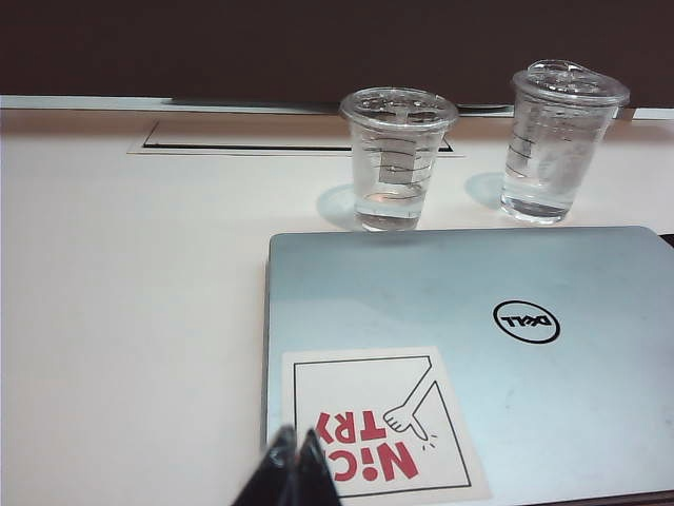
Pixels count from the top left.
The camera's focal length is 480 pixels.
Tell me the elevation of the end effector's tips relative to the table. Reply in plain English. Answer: To bring its tips level with the table, the hand must descend 136 mm.
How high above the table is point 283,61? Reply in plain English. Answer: Measured up from the table, point 283,61 is at 74 mm.
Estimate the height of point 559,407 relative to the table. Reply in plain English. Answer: Measured up from the table, point 559,407 is at 21 mm.
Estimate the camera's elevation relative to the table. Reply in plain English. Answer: The camera is 221 mm above the table.
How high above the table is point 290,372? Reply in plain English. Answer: Point 290,372 is 20 mm above the table.
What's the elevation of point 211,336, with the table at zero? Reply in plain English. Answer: Measured up from the table, point 211,336 is at 0 mm.
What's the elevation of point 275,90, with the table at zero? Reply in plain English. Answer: Measured up from the table, point 275,90 is at 36 mm.
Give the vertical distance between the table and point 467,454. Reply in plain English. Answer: Point 467,454 is 21 mm above the table.
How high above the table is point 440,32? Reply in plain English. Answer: Relative to the table, the height of point 440,32 is 117 mm.
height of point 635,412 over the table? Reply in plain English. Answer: Measured up from the table, point 635,412 is at 21 mm.
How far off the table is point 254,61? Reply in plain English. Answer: Relative to the table, the height of point 254,61 is 73 mm.
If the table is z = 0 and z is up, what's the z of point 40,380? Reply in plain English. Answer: Point 40,380 is 0 mm above the table.
